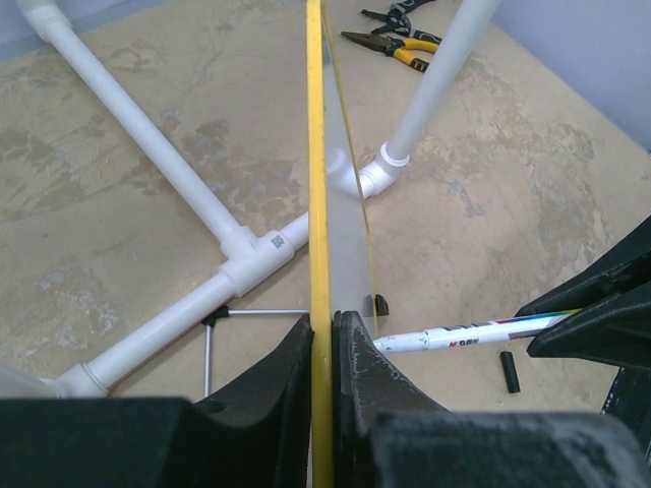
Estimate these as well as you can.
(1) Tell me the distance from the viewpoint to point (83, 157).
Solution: 0.437 meters
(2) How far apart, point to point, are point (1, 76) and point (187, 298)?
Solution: 0.304 meters
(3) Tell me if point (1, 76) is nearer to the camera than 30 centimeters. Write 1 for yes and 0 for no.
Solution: 0
